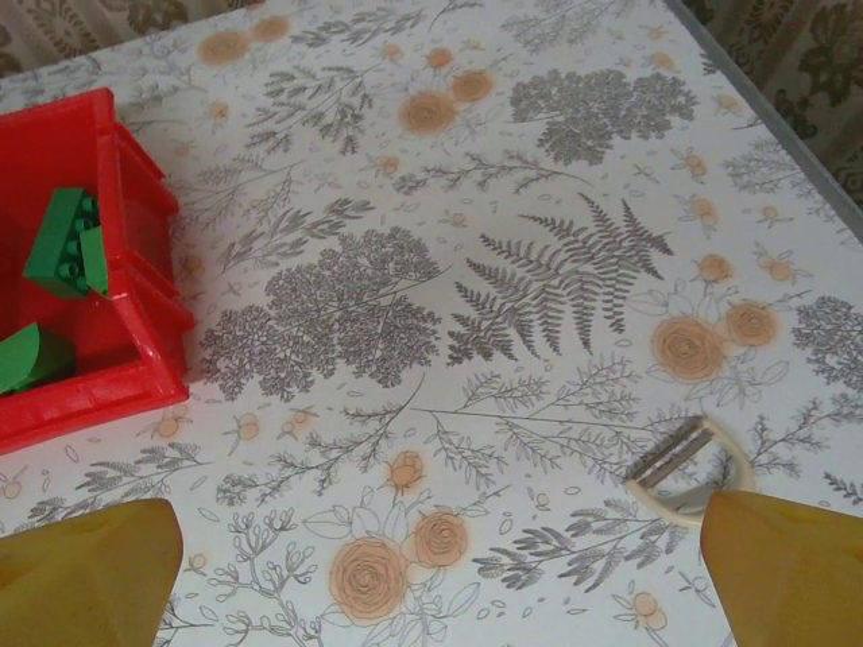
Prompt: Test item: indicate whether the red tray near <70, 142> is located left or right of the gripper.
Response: Left.

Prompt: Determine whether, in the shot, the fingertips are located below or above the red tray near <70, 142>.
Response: Below.

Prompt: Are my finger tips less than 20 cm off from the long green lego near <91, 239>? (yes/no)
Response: No.

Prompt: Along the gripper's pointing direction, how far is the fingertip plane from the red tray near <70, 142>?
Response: 26.1 cm.

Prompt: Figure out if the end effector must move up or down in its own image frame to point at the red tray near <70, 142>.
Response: Up.

